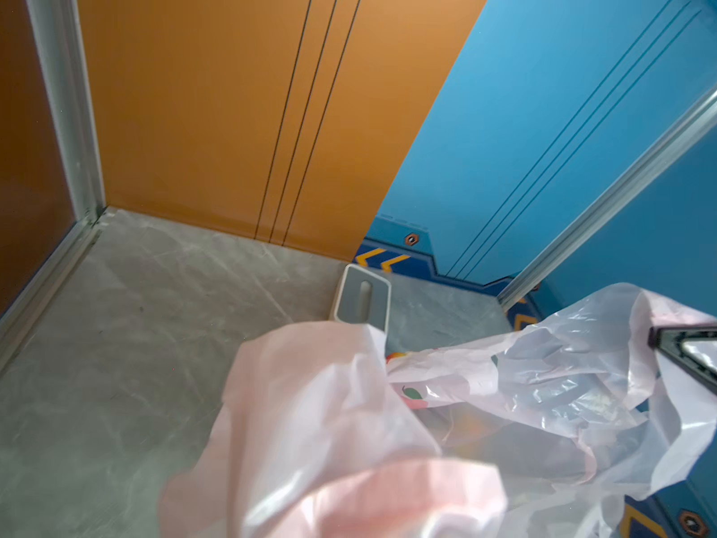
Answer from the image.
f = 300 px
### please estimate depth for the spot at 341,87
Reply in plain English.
Roughly 0.562 m.

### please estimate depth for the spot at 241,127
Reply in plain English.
Roughly 0.586 m.

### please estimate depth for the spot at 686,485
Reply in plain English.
Roughly 0.608 m.

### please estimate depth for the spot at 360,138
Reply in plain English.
Roughly 0.637 m.

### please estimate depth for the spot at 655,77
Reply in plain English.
Roughly 0.636 m.

